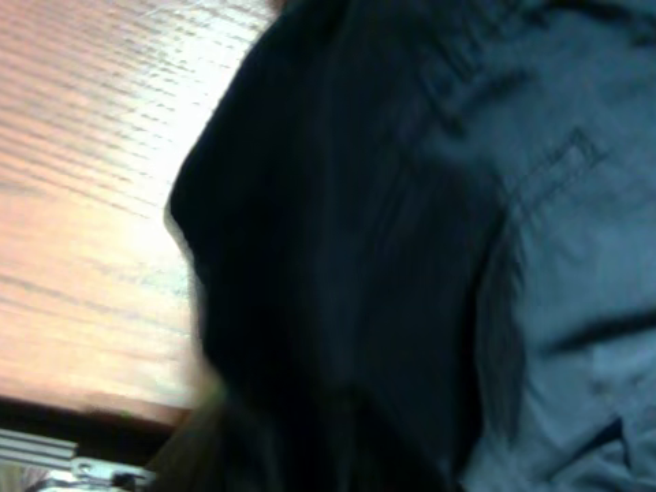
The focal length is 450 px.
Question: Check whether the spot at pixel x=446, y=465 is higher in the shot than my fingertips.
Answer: No.

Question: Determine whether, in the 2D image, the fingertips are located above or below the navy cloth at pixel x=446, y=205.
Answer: In the 2D image, the fingertips are below the navy cloth at pixel x=446, y=205.

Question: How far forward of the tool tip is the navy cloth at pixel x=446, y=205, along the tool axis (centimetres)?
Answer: It's 9.7 centimetres.

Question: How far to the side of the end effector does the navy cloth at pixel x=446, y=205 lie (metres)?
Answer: Looks like 0.063 metres to the right.

